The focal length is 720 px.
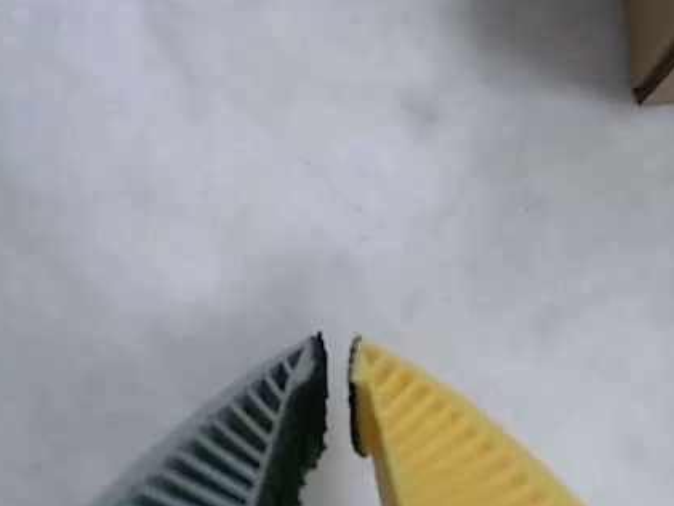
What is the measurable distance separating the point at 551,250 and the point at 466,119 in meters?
0.039

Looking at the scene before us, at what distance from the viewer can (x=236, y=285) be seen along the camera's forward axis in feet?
0.599

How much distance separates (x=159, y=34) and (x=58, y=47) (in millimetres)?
28

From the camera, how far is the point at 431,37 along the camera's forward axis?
0.185 metres

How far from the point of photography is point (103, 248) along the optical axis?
189 mm

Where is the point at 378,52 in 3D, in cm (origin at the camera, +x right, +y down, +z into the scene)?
(1.1, -5.3, 18.7)

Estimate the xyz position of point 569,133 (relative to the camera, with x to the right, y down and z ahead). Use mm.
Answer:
(58, -30, 176)

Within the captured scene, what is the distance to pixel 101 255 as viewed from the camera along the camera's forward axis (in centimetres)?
18.9

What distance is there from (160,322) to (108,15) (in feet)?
0.281

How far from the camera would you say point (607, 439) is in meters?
0.163

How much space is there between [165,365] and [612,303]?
4.30 inches

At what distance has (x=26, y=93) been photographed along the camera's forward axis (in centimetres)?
19.9

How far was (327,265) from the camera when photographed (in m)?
0.180

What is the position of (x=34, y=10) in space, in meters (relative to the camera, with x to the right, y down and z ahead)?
(-0.083, -0.067, 0.203)

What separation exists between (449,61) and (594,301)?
0.070 m

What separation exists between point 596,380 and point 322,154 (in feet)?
0.283

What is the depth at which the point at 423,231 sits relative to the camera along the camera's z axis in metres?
0.178

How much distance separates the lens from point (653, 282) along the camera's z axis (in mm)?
168
